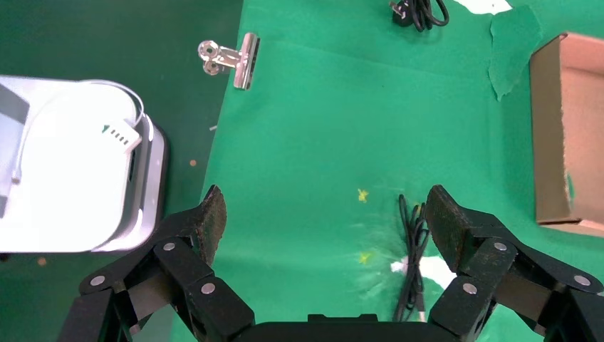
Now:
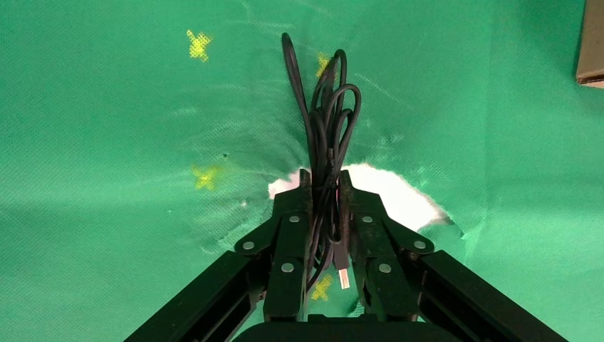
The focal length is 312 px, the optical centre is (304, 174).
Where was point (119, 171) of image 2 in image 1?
[324, 251]
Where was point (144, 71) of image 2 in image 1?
[339, 206]
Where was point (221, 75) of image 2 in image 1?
[372, 210]
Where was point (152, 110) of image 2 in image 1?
[341, 223]
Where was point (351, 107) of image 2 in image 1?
[426, 228]
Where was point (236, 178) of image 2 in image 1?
[377, 259]
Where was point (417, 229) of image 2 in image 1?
hidden
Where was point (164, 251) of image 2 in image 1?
[341, 294]
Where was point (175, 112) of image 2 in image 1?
[351, 225]
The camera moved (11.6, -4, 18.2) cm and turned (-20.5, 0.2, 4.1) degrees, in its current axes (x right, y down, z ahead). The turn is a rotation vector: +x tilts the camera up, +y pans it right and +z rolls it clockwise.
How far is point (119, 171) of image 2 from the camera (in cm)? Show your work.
Same point in image 1: (324, 251)
Lens distortion: small
With the camera's turn undone = (324, 251) rotated by (20.5, -0.2, -4.1) degrees = (324, 136)
Disparity in x = 324 - 119 = 205 px
Pixels from centre = 324 - 304 = 20 px
Depth = (focal length * move right - pixels from centre * move ahead) / disparity = (312 * 11.6 - 20 * 18.2) / 205 = (3619.2 - 364) / 205 = 3255.2 / 205 = 15.9 cm
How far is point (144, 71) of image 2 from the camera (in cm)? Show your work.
Same point in image 1: (339, 206)
Lens distortion: small
With the camera's turn undone = (339, 206) rotated by (20.5, -0.2, -4.1) degrees = (337, 90)
Disparity in x = 337 - 144 = 193 px
Pixels from centre = 337 - 304 = 33 px
Depth = (focal length * move right - pixels from centre * move ahead) / disparity = (312 * 11.6 - 33 * 18.2) / 193 = (3619.2 - 600.6) / 193 = 3018.6 / 193 = 15.6 cm
